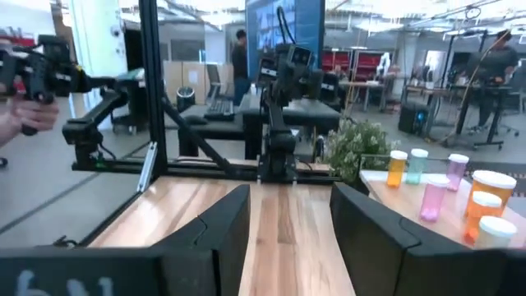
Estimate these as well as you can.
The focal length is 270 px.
jaw tips to the white cap at (x=494, y=179) forward along the tool axis: 22.0 cm
the pink bottle at (x=437, y=180) depth: 35.2 cm
